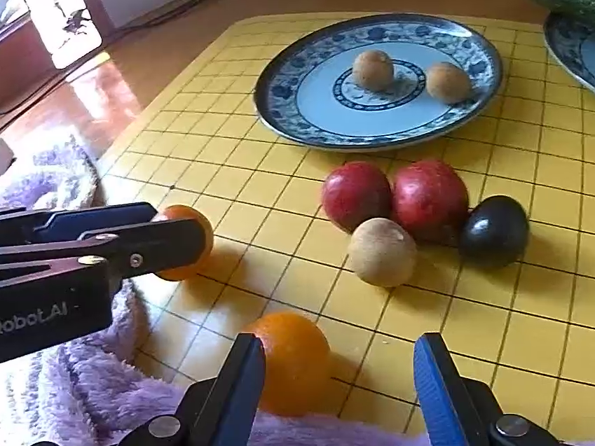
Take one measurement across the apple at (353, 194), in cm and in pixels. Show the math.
True span ≈ 2.8 cm
Edges: (322, 208), (387, 181)
Apparent span = √((387 - 322)² + (208 - 181)²) = 70 px
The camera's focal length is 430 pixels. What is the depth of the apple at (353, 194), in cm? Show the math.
Depth = focal length × true span / apparent span = 430 × 2.8 / 70 = 17.2 cm
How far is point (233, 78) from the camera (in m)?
0.301
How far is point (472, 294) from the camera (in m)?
0.160
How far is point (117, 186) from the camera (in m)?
0.250
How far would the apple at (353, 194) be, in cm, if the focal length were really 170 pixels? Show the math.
Depth = focal length × true span / apparent span = 170 × 2.8 / 70 = 6.8 cm
